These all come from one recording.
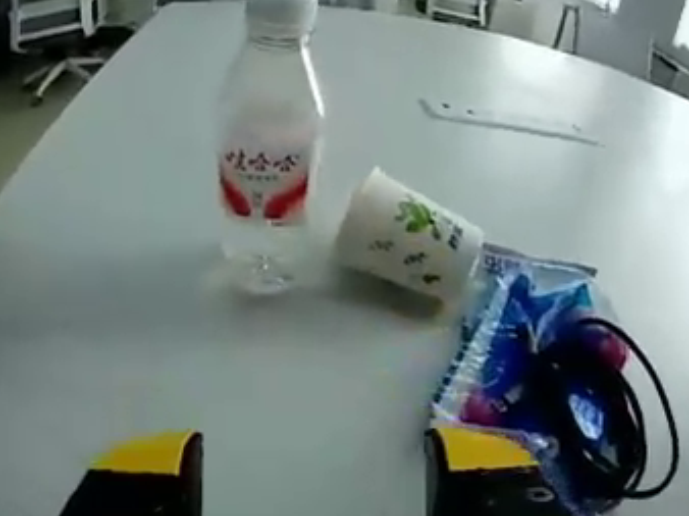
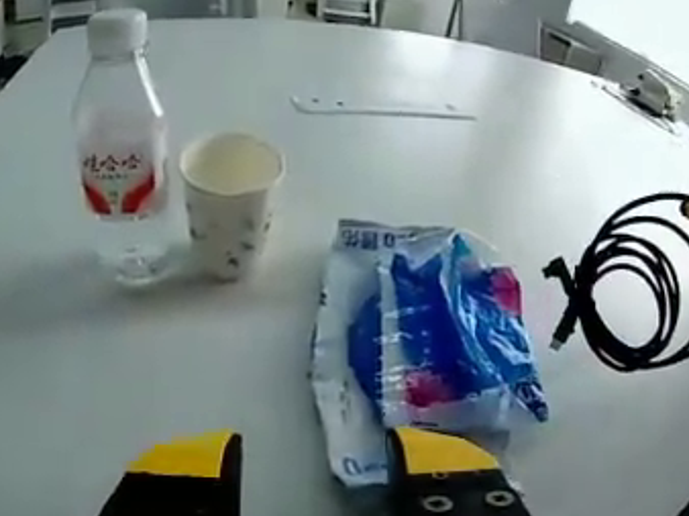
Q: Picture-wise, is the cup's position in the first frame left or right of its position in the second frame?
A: right
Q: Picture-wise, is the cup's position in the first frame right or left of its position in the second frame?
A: right
